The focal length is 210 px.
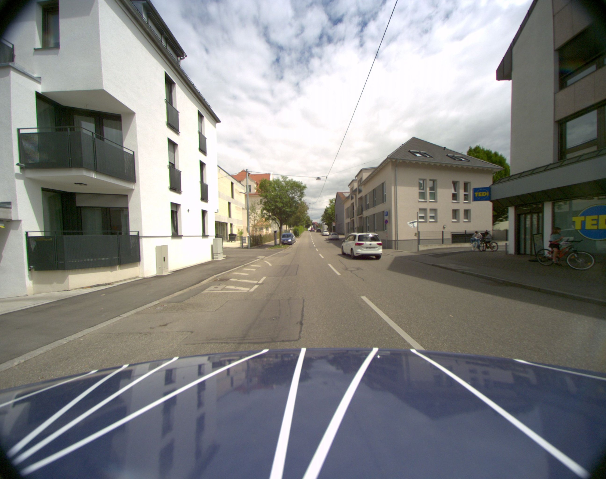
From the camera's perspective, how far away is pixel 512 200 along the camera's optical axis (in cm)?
1018

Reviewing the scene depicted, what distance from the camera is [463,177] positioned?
2191cm

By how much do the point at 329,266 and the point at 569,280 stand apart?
826 centimetres

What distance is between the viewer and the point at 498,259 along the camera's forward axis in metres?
10.7

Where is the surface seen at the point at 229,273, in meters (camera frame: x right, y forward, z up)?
(-3.37, 9.56, -1.43)

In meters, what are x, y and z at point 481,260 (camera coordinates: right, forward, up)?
(9.13, 10.94, -0.98)

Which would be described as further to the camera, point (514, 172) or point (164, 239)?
point (514, 172)

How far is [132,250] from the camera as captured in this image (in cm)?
781

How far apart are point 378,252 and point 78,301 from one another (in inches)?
466

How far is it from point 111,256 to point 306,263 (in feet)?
27.7

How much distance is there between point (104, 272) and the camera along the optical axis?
22.4ft

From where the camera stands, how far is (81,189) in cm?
718

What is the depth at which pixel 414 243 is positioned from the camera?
20.4m

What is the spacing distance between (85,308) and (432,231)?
79.1 ft

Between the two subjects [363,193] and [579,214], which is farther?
[363,193]

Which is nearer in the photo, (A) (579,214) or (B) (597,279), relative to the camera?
(B) (597,279)

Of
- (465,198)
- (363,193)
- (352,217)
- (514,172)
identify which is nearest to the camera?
(514,172)

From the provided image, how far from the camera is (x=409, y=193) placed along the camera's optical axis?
66.0 ft

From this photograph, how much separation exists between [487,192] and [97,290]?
17.2 meters

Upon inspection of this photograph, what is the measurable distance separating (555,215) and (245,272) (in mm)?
14057

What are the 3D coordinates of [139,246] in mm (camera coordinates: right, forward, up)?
(-6207, 8003, -166)

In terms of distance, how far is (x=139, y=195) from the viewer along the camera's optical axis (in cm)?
802

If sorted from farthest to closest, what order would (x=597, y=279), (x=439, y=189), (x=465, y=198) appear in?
(x=465, y=198)
(x=439, y=189)
(x=597, y=279)
